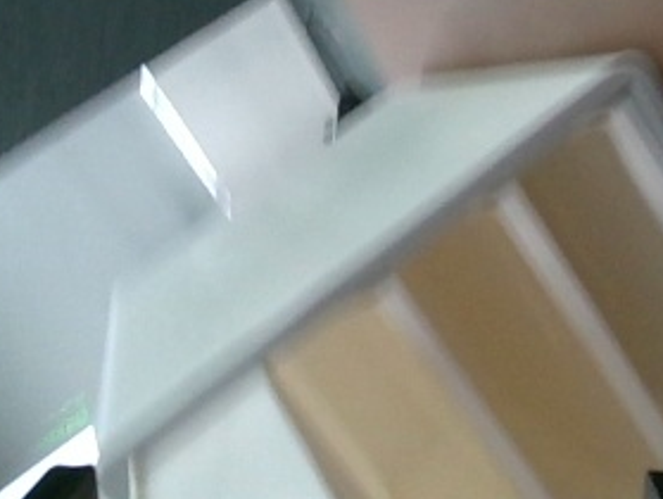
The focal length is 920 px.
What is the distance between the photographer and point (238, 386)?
38.0 cm

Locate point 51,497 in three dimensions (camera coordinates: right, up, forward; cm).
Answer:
(-4.1, -3.6, 14.4)

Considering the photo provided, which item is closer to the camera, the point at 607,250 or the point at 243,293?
the point at 243,293

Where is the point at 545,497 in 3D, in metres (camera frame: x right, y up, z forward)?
(0.099, -0.114, 0.427)

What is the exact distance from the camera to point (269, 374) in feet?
1.285

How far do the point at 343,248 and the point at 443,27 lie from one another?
270mm

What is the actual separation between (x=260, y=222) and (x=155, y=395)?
0.205 m

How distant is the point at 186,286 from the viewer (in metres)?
0.550

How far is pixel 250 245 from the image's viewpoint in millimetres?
540

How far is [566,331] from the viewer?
0.464 metres

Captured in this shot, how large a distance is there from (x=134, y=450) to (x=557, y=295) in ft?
0.625

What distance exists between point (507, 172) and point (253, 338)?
0.414 feet

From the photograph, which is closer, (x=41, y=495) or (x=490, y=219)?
(x=41, y=495)

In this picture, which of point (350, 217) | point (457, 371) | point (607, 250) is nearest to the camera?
point (457, 371)

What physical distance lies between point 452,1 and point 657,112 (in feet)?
0.699

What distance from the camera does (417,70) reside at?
2.429 ft

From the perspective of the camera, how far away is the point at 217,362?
380 millimetres

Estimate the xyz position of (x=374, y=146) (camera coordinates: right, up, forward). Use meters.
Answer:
(0.027, 0.064, 0.570)

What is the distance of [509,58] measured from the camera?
549 millimetres

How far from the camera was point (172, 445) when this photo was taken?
1.242 ft

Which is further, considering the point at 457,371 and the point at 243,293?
the point at 243,293

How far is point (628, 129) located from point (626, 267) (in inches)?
4.09

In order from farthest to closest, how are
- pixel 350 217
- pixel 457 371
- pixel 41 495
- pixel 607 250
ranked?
pixel 607 250 > pixel 350 217 > pixel 457 371 > pixel 41 495
